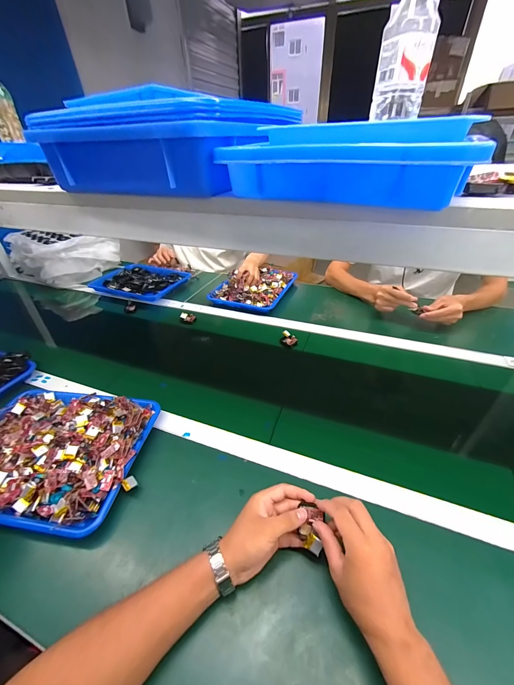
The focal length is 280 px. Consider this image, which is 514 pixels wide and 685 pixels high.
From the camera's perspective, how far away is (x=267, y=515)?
0.367 meters

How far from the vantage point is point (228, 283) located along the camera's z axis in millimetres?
979

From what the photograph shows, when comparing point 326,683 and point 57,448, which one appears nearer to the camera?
point 326,683

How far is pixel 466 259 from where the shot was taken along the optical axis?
25.2 cm

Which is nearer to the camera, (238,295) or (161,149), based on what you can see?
(161,149)

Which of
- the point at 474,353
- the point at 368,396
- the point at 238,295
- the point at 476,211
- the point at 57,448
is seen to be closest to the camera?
the point at 476,211

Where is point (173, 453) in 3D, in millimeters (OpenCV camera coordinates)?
(-151, 199, 500)

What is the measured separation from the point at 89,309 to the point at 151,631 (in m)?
1.196

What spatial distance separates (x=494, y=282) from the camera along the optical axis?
830mm

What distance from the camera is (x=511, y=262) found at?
24.3 cm

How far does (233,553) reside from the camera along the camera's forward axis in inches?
13.09

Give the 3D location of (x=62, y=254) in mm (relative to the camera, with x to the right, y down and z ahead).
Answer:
(-735, -333, 1052)

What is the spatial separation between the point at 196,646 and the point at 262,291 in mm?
818

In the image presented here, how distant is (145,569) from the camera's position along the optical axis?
37.9 centimetres

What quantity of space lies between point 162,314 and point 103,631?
2.463 ft

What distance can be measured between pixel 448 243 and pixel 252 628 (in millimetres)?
466

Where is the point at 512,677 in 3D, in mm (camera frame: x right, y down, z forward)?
(273, 358, 297)

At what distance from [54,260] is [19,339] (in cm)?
41.1

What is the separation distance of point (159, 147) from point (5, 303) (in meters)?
1.266

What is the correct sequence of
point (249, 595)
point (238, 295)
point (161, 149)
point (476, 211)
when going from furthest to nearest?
1. point (238, 295)
2. point (249, 595)
3. point (161, 149)
4. point (476, 211)

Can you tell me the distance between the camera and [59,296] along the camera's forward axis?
1.096 m

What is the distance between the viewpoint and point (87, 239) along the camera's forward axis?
113.2 centimetres

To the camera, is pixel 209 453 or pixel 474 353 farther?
pixel 474 353
